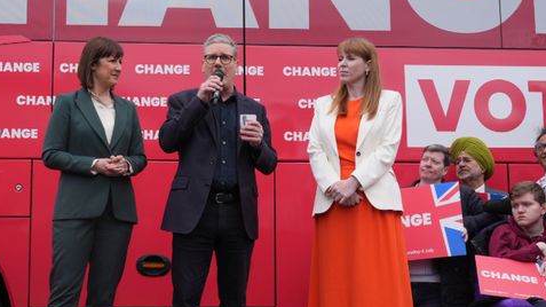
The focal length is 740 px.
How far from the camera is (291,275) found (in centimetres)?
564

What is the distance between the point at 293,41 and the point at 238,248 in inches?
71.1

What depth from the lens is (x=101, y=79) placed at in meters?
4.68

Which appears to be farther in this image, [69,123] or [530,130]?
[530,130]

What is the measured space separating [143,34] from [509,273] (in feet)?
10.0

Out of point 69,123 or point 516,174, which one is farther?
point 516,174

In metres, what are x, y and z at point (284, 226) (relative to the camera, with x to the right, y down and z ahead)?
(0.08, 0.55, 5.67)

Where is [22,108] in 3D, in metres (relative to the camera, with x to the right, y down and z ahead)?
(-1.84, -0.33, 5.31)

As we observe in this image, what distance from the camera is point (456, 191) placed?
5397 mm

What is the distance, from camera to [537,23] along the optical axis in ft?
19.5

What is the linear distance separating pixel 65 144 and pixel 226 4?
70.3 inches

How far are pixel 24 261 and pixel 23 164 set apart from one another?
2.35 ft

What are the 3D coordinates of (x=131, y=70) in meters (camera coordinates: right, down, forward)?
(-1.07, -0.62, 5.49)

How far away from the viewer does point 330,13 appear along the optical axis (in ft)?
18.8

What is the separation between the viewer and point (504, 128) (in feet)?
19.2

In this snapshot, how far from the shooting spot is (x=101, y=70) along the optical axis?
15.2 ft

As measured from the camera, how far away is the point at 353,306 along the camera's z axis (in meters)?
4.61

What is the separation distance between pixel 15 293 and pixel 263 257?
185 centimetres

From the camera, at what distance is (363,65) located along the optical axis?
15.5 ft

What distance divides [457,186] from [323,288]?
1331 mm

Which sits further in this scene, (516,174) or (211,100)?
(516,174)
